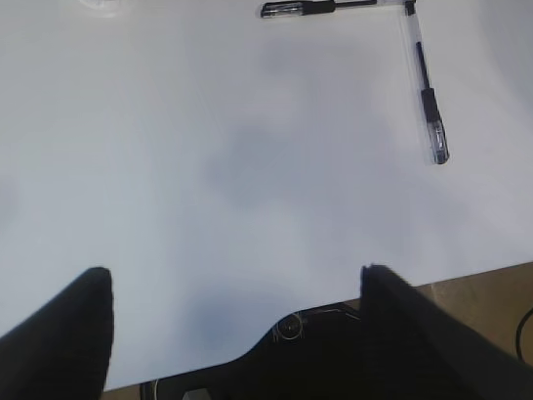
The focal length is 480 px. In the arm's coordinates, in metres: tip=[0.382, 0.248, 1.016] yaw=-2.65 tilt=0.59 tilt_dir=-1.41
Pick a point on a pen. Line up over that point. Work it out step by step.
Pen: pixel (285, 8)
Going straight down, the gripper lands at: (161, 276)
Offset right in the image: about 0.096 m
Offset up in the image: about 0.226 m
Image right, in the arm's axes = (cos(yaw), sin(yaw)) = (cos(-2.65), sin(-2.65)) = (-0.882, -0.472)
Image up, in the arm's axes = (-sin(yaw), cos(yaw)) = (0.472, -0.882)
Move = offset right * image right + offset up * image up = 0.096 * (-0.882, -0.472) + 0.226 * (0.472, -0.882) = (0.022, -0.245) m
Goal = tip + move = (0.382, 0.248) + (0.022, -0.245) = (0.404, 0.003) m
Length of the move = sqrt(0.022^2 + (-0.245)^2) = 0.246 m
Already lined up (within 0.02 m)? 0.246 >= 0.02, so no
